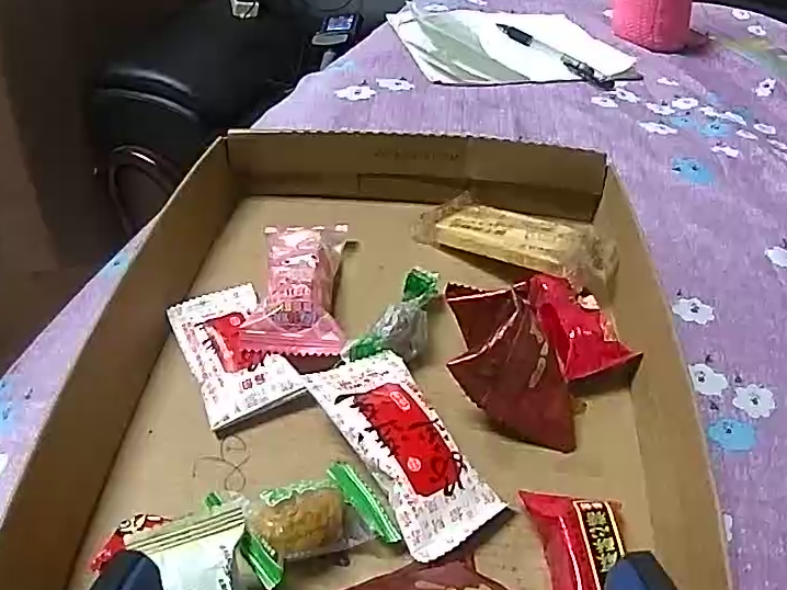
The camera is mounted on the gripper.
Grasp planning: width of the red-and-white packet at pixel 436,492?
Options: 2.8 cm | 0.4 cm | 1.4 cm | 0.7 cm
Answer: 2.8 cm
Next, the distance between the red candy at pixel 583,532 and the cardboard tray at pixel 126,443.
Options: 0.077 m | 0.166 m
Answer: 0.166 m
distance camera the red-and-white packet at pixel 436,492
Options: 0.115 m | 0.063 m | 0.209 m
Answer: 0.209 m
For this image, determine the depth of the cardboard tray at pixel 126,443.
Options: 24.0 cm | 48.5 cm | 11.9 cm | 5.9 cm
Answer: 24.0 cm
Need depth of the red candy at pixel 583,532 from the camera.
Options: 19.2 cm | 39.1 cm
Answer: 19.2 cm
